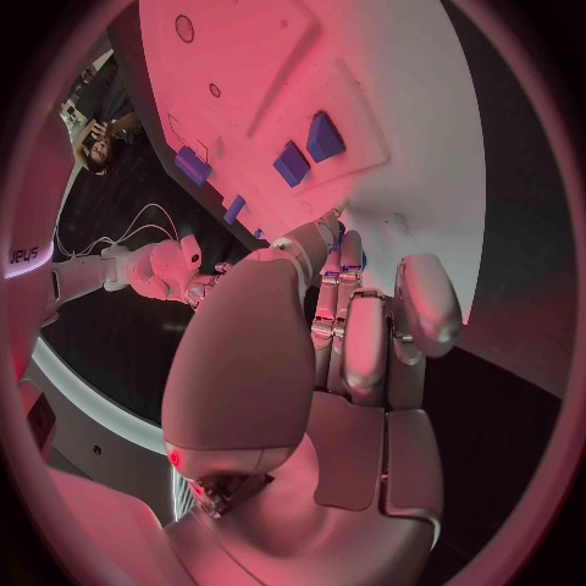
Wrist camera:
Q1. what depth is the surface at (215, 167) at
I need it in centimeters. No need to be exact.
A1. 22cm

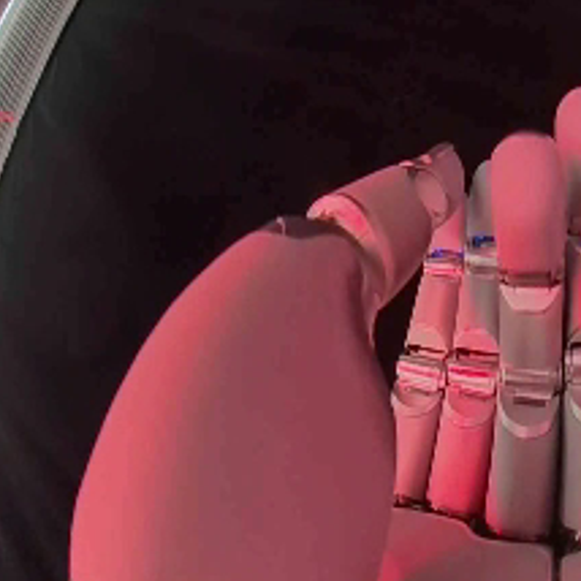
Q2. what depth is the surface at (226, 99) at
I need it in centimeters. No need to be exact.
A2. 80cm

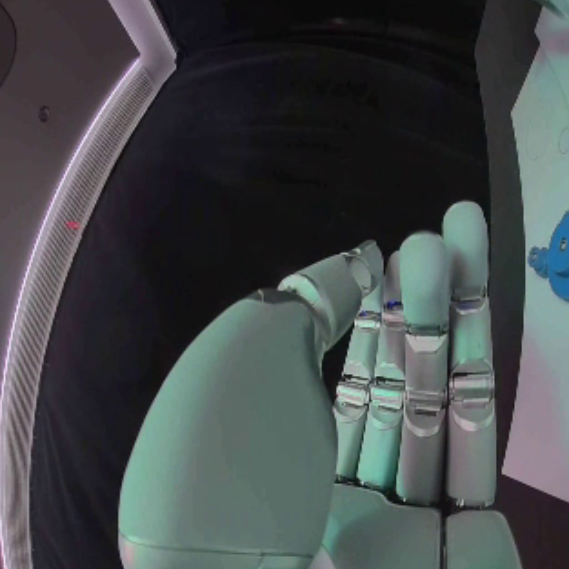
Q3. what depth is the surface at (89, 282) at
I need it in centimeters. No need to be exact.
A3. 93cm

